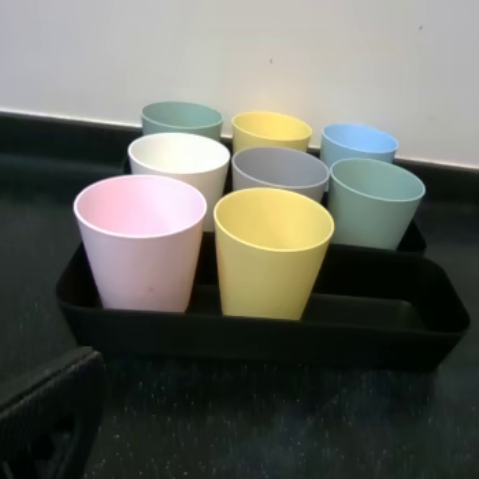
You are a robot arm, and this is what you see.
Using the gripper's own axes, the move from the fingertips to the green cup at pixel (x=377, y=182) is 5 cm to the right, 5 cm down and 30 cm forward.
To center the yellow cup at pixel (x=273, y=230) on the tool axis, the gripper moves 3 cm to the left and 5 cm down.
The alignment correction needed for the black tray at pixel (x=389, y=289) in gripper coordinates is 6 cm to the right and 11 cm down.
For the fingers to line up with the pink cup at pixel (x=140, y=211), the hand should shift 11 cm to the left.
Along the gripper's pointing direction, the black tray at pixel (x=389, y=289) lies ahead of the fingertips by 23 cm.
